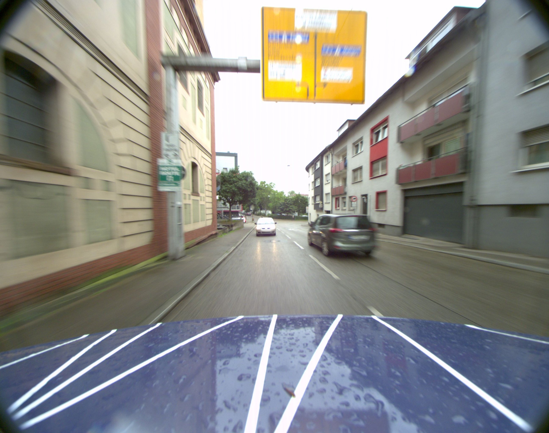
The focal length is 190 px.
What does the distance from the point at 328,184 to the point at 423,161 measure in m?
15.7

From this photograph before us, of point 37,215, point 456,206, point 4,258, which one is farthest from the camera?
point 456,206

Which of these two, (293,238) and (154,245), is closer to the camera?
(154,245)

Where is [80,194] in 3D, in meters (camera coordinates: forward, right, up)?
(3.90, -3.95, 0.50)

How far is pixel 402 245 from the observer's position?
1103 cm

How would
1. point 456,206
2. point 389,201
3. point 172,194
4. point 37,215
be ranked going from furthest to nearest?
point 389,201, point 456,206, point 172,194, point 37,215

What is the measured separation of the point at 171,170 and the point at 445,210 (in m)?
13.0

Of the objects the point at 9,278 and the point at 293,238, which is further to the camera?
the point at 293,238

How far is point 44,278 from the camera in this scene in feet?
10.7

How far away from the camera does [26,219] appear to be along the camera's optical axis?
303cm

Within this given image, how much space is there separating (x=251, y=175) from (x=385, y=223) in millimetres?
17189

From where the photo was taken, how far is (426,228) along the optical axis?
1137cm

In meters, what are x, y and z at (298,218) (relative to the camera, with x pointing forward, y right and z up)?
(73.65, 8.73, 0.03)

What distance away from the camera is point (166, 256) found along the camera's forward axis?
6.45 m

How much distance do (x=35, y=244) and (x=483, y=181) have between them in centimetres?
1375

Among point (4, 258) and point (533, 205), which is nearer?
point (4, 258)

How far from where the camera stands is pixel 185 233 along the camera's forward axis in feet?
28.8

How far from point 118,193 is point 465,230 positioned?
1344 centimetres

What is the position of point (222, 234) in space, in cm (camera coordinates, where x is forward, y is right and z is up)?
(1621, -448, -133)

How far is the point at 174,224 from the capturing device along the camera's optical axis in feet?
21.2

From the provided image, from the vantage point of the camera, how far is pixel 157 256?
6512 mm

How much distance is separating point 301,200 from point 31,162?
69.7 m

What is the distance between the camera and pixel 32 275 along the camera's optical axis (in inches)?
122
